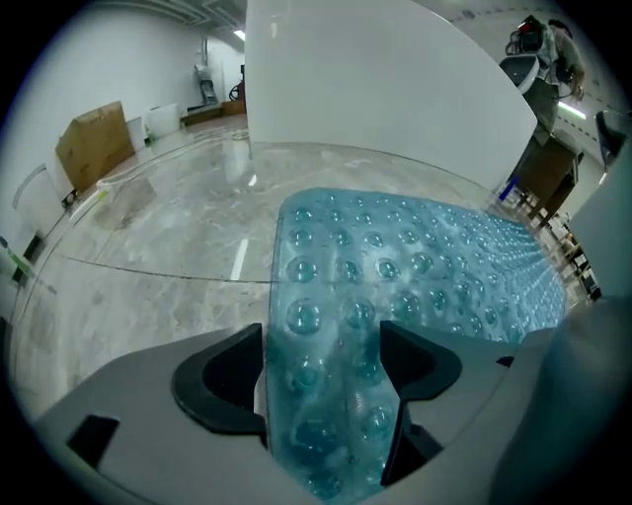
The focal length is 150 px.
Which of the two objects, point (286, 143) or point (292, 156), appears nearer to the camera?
point (292, 156)

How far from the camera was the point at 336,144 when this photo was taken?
45.1cm

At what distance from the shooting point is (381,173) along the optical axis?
1.057ft

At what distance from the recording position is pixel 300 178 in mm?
256

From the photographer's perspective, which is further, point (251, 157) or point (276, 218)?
point (251, 157)

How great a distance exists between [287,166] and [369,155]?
0.286 metres

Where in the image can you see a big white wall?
(376, 90)

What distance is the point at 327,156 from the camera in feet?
1.160

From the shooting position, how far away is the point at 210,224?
16.4 cm

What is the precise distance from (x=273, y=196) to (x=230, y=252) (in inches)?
4.37

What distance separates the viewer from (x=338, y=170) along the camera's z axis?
11.70 inches

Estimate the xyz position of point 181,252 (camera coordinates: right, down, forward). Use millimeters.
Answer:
(-157, 1, 134)

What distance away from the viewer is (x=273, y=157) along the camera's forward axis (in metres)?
0.323

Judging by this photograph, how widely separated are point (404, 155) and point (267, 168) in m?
0.524

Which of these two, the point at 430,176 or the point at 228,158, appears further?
the point at 430,176

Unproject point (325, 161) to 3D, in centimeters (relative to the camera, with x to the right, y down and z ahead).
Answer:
(1.4, -21.6, 32.5)

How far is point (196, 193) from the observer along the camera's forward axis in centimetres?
20.7

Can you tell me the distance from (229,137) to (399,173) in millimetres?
679
